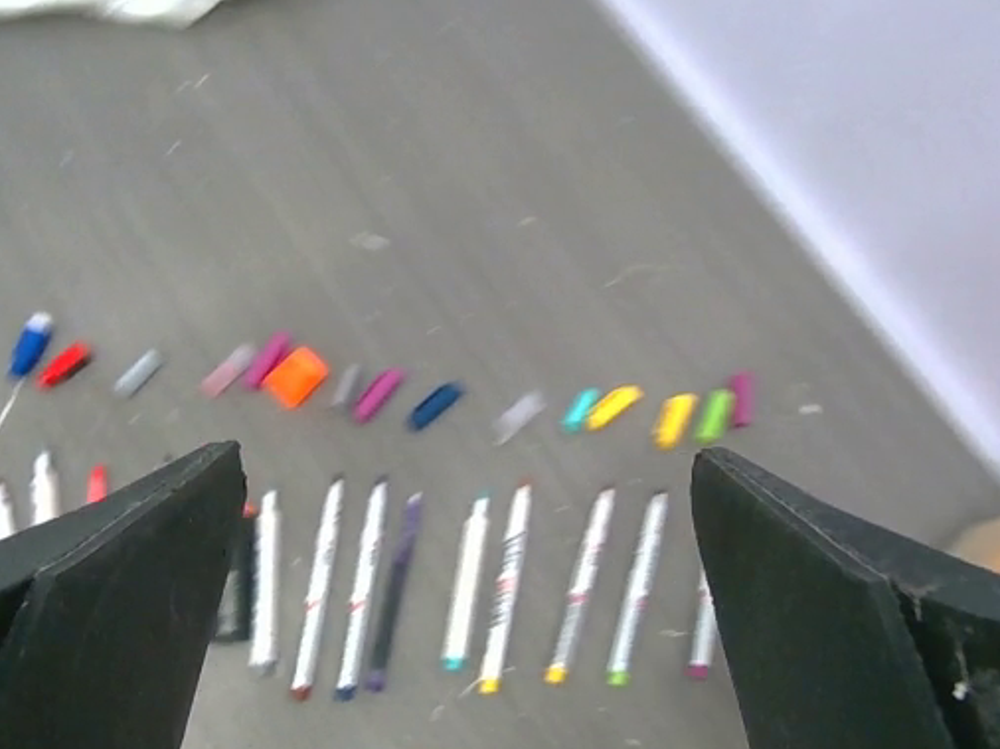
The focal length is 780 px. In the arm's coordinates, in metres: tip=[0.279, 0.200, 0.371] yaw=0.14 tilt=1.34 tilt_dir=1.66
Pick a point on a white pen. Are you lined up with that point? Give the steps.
White pen: pixel (374, 526)
Going straight down, the gripper lands at: (332, 659)
Error right in the picture ≈ 0.019 m
Error up in the picture ≈ 0.078 m
Picture right, in the arm's axes = (cos(yaw), sin(yaw)) = (cos(0.14), sin(0.14)) = (0.990, 0.140)
Picture up, in the arm's axes = (-sin(yaw), cos(yaw)) = (-0.140, 0.990)
Move = error right * picture right + error up * picture up = 0.019 * (0.990, 0.140) + 0.078 * (-0.140, 0.990) = (0.008, 0.080) m
New position = tip + move = (0.279, 0.200) + (0.008, 0.080) = (0.287, 0.280) m
Distance to move = sqrt(0.008^2 + 0.080^2) = 0.080 m
Lined up (within 0.02 m)? 0.080 >= 0.02, so no
